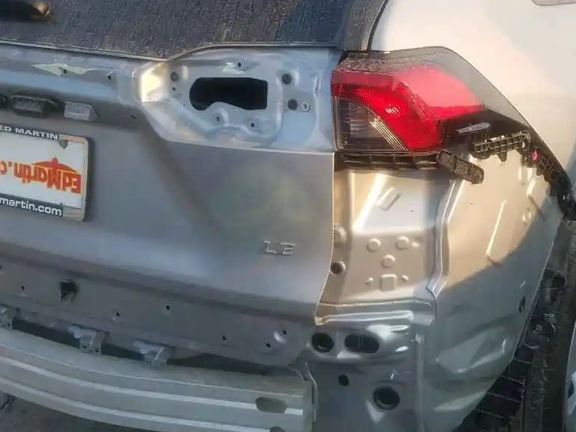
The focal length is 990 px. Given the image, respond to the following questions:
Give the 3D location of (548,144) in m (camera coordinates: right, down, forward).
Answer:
(0.67, -0.18, 2.52)

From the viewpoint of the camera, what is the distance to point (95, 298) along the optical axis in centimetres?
247

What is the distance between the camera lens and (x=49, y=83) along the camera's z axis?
2371mm

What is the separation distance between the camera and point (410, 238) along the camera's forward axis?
214 centimetres

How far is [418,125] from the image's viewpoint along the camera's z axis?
2.11 meters

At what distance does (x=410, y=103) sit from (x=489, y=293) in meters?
0.53

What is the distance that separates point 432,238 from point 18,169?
3.45 feet

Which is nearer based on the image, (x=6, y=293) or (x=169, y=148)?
(x=169, y=148)

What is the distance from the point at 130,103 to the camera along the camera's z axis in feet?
7.34

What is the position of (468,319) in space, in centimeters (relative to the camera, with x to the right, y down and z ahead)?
(42, 24, 228)

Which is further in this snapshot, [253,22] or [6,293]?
[6,293]

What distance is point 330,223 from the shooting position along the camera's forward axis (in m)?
2.10

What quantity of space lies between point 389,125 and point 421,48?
0.71 ft

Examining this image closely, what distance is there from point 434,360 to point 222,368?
0.51 m

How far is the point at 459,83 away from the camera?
2206 millimetres

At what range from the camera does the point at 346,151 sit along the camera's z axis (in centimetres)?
210

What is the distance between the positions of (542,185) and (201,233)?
0.91 meters

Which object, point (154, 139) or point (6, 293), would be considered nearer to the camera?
point (154, 139)

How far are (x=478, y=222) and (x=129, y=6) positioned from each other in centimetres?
96

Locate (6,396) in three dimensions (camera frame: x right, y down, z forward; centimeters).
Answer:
(-101, 65, 370)

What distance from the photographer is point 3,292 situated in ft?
8.72
